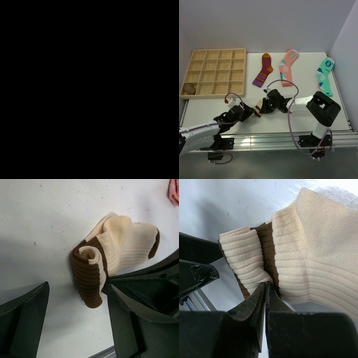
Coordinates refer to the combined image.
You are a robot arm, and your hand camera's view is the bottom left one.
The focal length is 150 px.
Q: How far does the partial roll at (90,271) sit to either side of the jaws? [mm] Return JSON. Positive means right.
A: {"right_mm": 12}
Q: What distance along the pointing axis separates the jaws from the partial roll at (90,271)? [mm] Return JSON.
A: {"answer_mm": 17}
